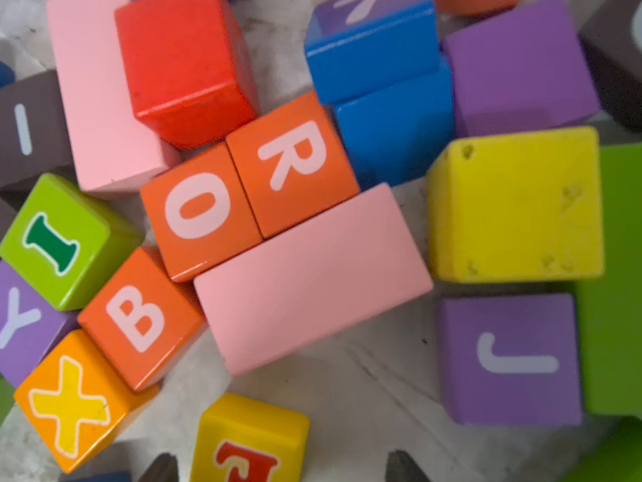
> In this picture, how far from the camera is the surface at (127, 377) (centimeters)? A rough figure will do.
10 centimetres.
> Camera-to-surface at (421, 154) range (centimeters)? A rough figure will do.
11 centimetres.
> In this picture, how far from the camera is the surface at (311, 190) (centimeters)? A rough figure will do.
10 centimetres.
> How far is the surface at (196, 145) to the surface at (368, 367) (centimeters)? A rough figure will do.
8 centimetres.
> In this picture, how far from the camera is the surface at (196, 145) (centimeters)? A rough figure will do.
11 centimetres.
> Distance from the surface at (127, 377) to the surface at (483, 114) (centimeters)? A rough figure will do.
12 centimetres.
> Can you tell how far the surface at (368, 367) is from the camera (centimeters)? A rough figure will do.
11 centimetres.
> What depth would a depth sensor at the camera report for the surface at (483, 114) (centimeters)? A rough figure will do.
10 centimetres.
